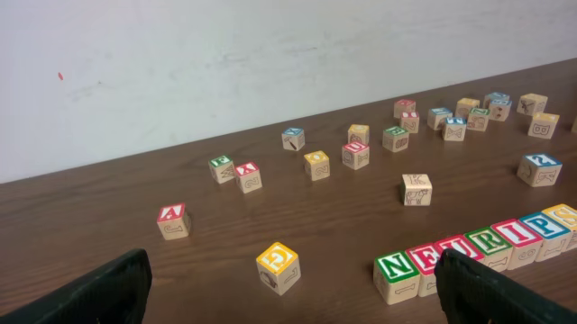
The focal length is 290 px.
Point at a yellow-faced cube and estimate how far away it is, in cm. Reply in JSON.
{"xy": [317, 166], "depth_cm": 42.2}
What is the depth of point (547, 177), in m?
0.359
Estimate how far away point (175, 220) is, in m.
0.344
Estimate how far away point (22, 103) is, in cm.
49.7
